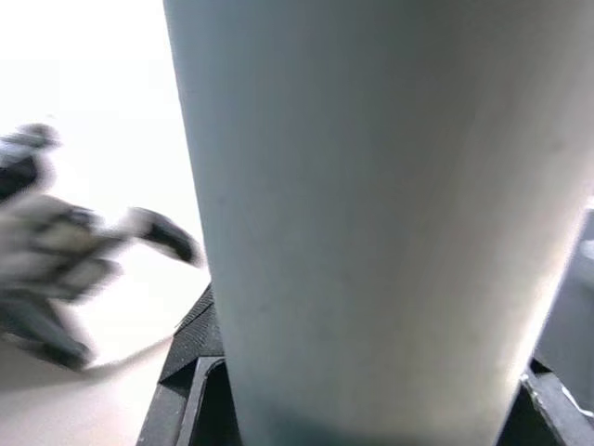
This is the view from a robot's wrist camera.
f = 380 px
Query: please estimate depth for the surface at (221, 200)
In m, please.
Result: around 0.049 m
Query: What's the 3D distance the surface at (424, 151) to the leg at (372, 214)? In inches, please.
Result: around 0.3 in
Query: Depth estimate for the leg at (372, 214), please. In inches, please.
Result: around 1.6 in
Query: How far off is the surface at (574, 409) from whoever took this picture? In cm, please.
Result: around 6.0 cm
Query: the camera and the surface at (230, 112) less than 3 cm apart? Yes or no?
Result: no
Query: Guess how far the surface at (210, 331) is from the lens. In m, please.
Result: around 0.069 m
